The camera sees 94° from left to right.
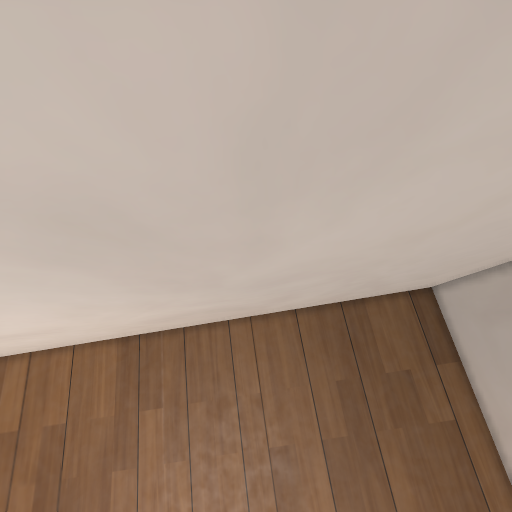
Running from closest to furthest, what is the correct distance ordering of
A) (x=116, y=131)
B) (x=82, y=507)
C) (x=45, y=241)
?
(x=116, y=131) → (x=45, y=241) → (x=82, y=507)

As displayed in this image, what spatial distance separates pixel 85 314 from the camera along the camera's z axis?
0.506 meters

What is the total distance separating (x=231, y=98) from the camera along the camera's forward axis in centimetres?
11.1

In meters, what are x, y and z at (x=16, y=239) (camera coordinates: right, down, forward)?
(-0.196, -0.014, 0.195)

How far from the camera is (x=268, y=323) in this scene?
3.410 feet

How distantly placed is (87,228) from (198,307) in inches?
18.43

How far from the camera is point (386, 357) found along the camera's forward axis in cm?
96.4

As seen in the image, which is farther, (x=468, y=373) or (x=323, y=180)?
(x=468, y=373)

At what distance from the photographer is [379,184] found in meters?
0.200

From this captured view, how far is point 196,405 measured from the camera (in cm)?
95.6

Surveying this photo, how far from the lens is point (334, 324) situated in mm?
1019

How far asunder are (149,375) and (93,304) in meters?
0.720

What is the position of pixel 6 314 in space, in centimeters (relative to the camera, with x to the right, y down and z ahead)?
(-42.8, 10.0, 41.0)

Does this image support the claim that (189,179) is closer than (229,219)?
Yes

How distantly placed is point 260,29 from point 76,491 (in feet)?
4.667

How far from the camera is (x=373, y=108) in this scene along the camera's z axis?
0.420ft

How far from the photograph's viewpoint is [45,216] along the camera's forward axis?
0.173 metres

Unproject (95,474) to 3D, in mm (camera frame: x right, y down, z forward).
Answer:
(-608, 828, 905)

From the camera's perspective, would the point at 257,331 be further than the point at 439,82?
Yes

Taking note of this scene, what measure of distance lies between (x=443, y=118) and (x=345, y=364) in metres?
1.006

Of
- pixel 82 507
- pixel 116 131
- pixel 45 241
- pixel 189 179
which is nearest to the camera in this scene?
pixel 116 131

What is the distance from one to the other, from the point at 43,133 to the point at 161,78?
65mm

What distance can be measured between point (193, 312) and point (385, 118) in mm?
671
